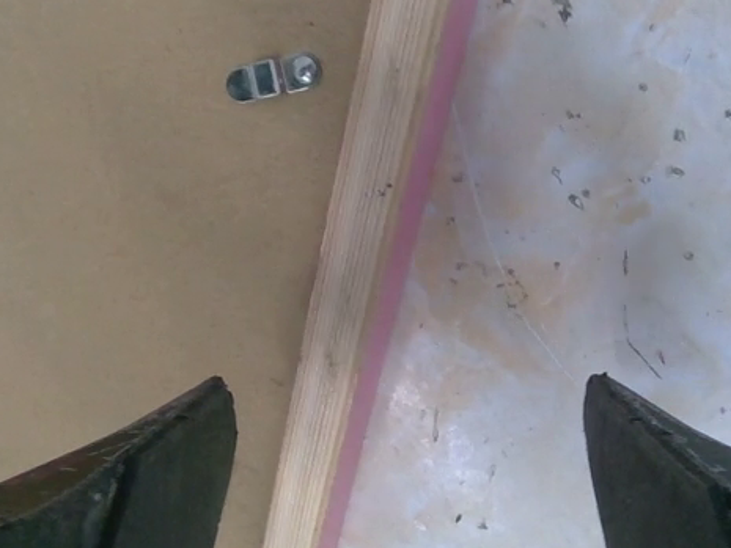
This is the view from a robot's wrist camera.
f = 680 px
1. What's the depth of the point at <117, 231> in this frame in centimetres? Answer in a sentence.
That's 19.6 cm.
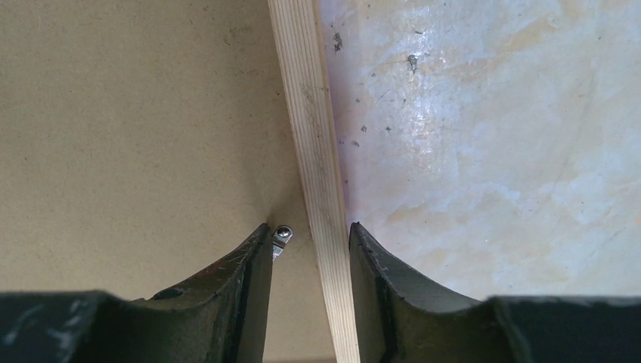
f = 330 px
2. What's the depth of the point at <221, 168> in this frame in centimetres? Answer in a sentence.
That's 14.1 cm.
